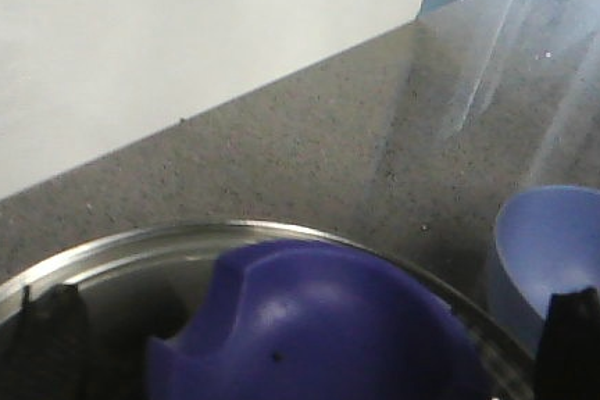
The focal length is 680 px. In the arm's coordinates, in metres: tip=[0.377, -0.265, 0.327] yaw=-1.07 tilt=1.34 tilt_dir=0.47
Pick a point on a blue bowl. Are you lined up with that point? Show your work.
Blue bowl: pixel (321, 379)
Where the gripper would land if it went straight down: (306, 382)
Offset right in the picture ≈ 0.003 m
Offset up in the picture ≈ 0.002 m
Picture right, in the arm's axes = (cos(yaw), sin(yaw)) = (cos(-1.07), sin(-1.07)) = (0.480, -0.877)
Picture up, in the arm's axes = (-sin(yaw), cos(yaw)) = (0.877, 0.480)
Move = offset right × picture right + offset up × picture up = 0.003 × (0.480, -0.877) + 0.002 × (0.877, 0.480) = (0.003, -0.002) m
Goal = tip + move = (0.377, -0.265) + (0.003, -0.002) = (0.380, -0.267) m
Length of the move = √(0.003² + (-0.002)²) = 0.004 m
Lined up (within 0.02 m)? 0.004 < 0.02, so yes
